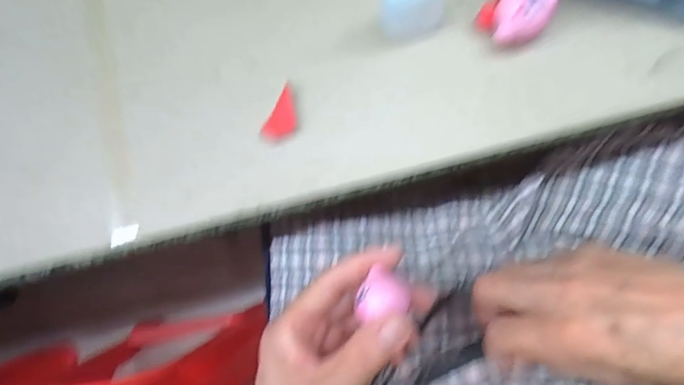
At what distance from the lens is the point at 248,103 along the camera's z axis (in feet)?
0.88

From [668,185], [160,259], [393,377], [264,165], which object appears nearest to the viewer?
[264,165]

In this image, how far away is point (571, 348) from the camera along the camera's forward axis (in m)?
0.22

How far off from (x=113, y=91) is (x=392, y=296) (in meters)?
0.22

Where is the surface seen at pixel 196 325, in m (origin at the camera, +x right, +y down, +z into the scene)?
(-0.383, 0.352, 1.139)

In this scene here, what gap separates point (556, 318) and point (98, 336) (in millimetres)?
1180

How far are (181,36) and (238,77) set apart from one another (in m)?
0.05

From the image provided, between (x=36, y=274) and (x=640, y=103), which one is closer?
(x=640, y=103)

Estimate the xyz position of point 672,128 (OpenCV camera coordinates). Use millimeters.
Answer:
(260, -50, 340)

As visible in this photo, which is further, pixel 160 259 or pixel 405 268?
pixel 160 259

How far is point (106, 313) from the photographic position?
1.13 m

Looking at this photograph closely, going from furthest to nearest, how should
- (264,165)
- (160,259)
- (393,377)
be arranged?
(160,259) > (393,377) > (264,165)

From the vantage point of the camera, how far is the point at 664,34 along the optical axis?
24.2 centimetres

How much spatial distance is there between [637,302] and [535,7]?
0.16 metres

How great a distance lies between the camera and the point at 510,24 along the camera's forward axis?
0.23 meters

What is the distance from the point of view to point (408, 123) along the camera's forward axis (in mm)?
263

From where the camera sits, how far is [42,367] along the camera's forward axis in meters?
0.93

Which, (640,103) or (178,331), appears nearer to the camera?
(640,103)

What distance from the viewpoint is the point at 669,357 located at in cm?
20.4

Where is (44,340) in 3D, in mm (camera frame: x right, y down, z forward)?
(-701, 349, 1017)

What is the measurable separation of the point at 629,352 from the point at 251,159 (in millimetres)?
225

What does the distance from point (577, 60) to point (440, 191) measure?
0.567 feet

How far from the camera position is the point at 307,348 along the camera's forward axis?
231mm
